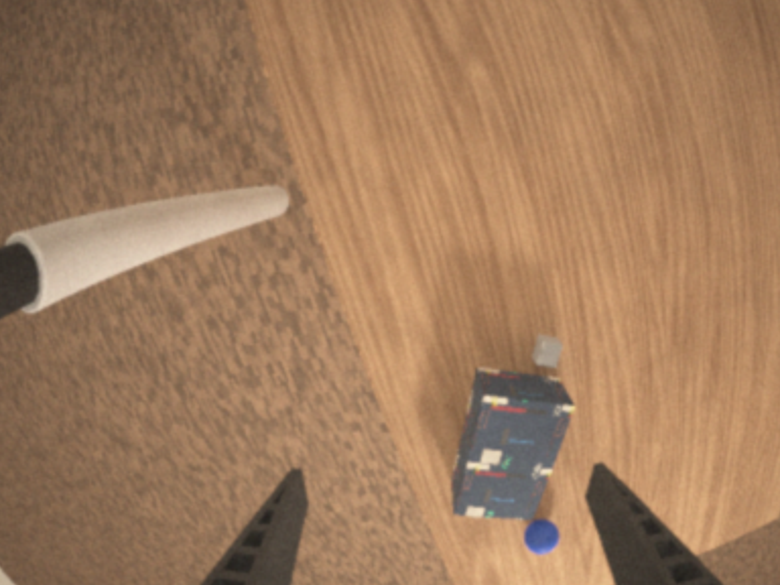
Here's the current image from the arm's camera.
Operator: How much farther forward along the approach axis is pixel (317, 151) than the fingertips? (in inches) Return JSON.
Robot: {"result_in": 9.1}
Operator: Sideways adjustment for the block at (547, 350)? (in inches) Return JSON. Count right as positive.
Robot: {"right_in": 3.7}
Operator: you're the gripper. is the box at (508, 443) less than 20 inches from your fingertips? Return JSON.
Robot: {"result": true}
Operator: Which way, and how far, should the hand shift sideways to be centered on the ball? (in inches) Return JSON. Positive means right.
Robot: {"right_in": 4.6}
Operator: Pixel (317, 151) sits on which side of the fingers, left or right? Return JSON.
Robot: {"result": "left"}
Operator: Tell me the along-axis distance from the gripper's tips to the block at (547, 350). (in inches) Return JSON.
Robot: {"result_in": 8.1}
